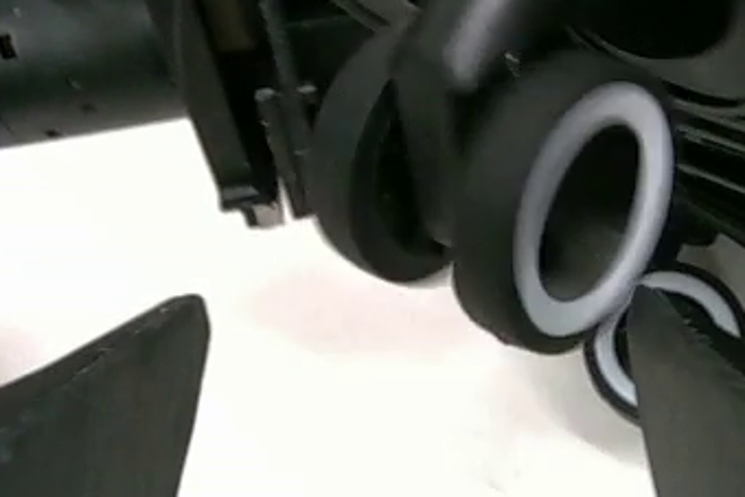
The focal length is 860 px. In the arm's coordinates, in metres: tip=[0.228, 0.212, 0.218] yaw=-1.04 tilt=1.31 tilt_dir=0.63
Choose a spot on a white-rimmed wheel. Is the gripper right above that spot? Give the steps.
White-rimmed wheel: pixel (610, 386)
Spot straight below the gripper: (619, 462)
Offset right in the image ~ 0.001 m
Offset up in the image ~ 0.025 m
Image right, in the arm's axes = (cos(yaw), sin(yaw)) = (cos(-1.04), sin(-1.04)) = (0.506, -0.862)
Image up, in the arm's axes = (-sin(yaw), cos(yaw)) = (0.862, 0.506)
Move = offset right * image right + offset up * image up = 0.001 * (0.506, -0.862) + 0.025 * (0.862, 0.506) = (0.022, 0.012) m
Goal = tip + move = (0.228, 0.212) + (0.022, 0.012) = (0.250, 0.224) m
Distance to move = sqrt(0.022**2 + 0.012**2) = 0.025 m
Lined up (within 0.02 m)? 0.025 >= 0.02, so no
